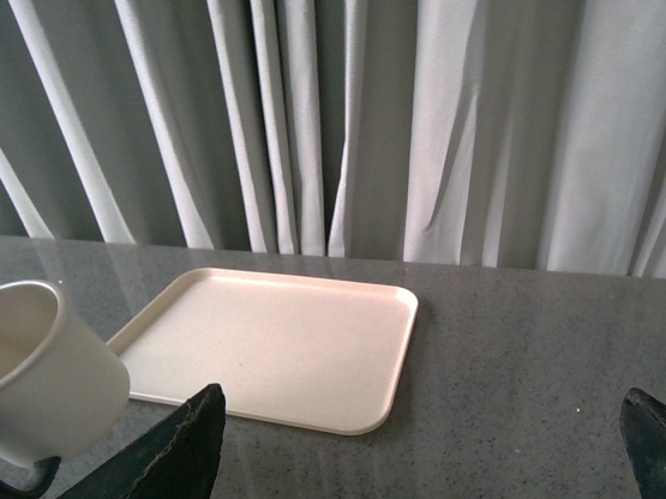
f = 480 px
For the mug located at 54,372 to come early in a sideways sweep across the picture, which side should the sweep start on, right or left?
Left
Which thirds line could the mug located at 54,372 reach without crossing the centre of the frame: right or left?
Left
